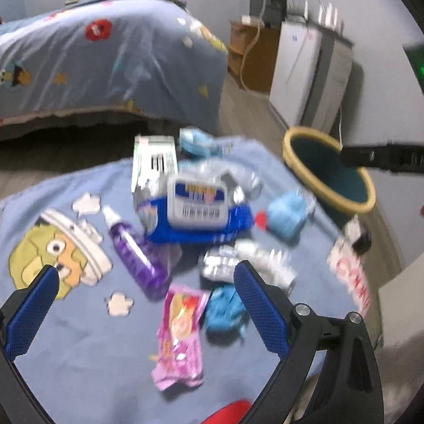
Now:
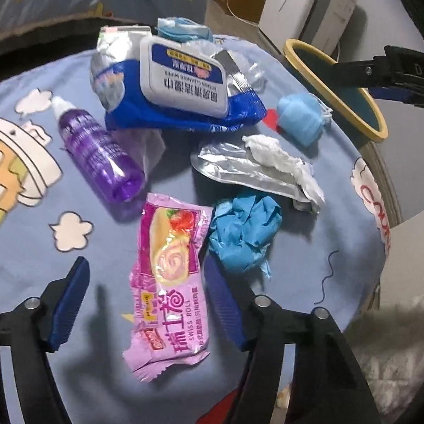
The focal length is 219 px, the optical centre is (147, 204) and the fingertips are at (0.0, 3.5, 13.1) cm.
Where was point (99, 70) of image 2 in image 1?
[140, 201]
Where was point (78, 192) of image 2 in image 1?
[124, 279]
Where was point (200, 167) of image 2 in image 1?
[203, 269]
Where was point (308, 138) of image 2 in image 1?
[289, 234]
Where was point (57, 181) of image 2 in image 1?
[109, 270]
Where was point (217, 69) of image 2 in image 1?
[220, 192]
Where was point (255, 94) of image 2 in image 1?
[248, 208]
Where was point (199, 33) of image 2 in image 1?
[211, 150]
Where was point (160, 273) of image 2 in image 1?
[174, 331]
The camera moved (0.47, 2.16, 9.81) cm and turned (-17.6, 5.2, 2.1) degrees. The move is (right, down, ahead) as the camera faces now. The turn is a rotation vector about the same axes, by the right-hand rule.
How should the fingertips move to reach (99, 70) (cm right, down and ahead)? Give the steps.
Same point in image 1: (140, 201)
Lens distortion: too large to triangulate
Depth by eye ≈ 13.6 cm
Right of the camera ≈ -3.5 cm
Down from the camera ≈ -9.8 cm
From the fingertips = (right, down, depth) - fingertips = (-3.5, -9.8, 13.6) - (0.0, 3.5, 13.1) = (-3.5, -13.3, 0.5) cm
Between the fingers? no
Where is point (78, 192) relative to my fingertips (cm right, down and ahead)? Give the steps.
Same point in image 1: (124, 279)
Lens distortion: small
Corrected for the turn = (124, 279) rotated by (17.6, -5.2, -2.1) degrees = (107, 211)
Parallax in x = 107 - 78 = 29 px
Pixels from centre = 107 - 147 = -40 px
Depth = (focal length × move right - pixels from centre × move ahead) / parallax = (219 × 0.47 - (-40) × 9.81) / 29 = (102.93 - (-392.4)) / 29 = 495.33 / 29 = 17.1 cm
Right of the camera = (x - centre x) × depth / focal length = (78 - 147) × 17.1 / 219 = -5.4 cm
Down from the camera = (y - centre y) × depth / focal length = (192 - 204) × 17.1 / 219 = -0.9 cm
From the fingertips = (right, down, depth) - fingertips = (-5.4, -0.9, 17.1) - (0.0, 3.5, 13.1) = (-5.4, -4.4, 4.0) cm
Between the fingers? no
